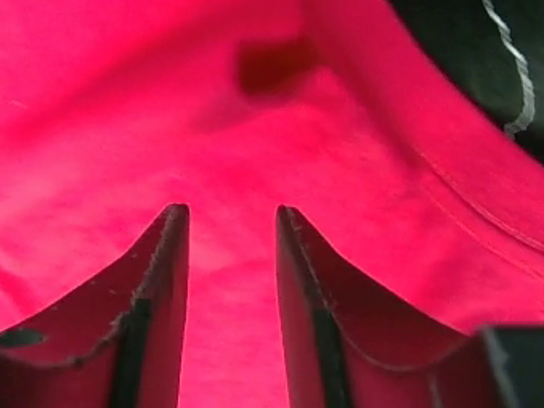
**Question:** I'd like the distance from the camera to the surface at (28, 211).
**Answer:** 24.4 cm.

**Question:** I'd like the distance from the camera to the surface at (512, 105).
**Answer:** 16.4 cm.

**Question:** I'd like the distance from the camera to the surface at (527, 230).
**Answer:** 17.7 cm.

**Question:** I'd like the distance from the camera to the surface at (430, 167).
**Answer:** 17.9 cm.

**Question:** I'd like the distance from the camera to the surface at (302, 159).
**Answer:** 19.0 cm.

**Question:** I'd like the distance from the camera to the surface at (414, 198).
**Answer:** 18.6 cm.

